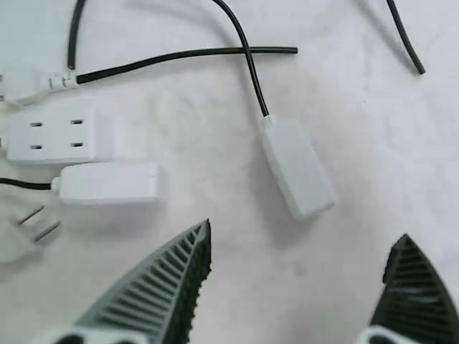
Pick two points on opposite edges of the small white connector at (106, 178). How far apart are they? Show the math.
True size: about 1.9 cm
Opposite edges: (106, 163), (108, 203)
Size in the image = sqrt((108 - 106)^2 + (203 - 163)^2) = 40 px
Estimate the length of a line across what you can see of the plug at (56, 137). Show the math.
True size: about 2.8 cm
Opposite edges: (55, 107), (57, 162)
Size in the image = sqrt((57 - 55)^2 + (162 - 107)^2) = 55 px
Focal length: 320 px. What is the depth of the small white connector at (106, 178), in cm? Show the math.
Distance = focal length * true size / size in the image = 320 * 1.9 / 40 = 15.2 cm
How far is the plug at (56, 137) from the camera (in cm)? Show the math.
Distance = focal length * true size / size in the image = 320 * 2.8 / 55 = 16.3 cm
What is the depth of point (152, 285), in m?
0.093
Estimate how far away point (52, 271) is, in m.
0.173
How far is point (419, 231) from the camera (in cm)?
16.9
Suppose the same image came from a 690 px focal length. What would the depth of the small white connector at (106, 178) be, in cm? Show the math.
Distance = focal length * true size / size in the image = 690 * 1.9 / 40 = 32.8 cm
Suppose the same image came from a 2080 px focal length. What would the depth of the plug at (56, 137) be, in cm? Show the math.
Distance = focal length * true size / size in the image = 2080 * 2.8 / 55 = 105.9 cm
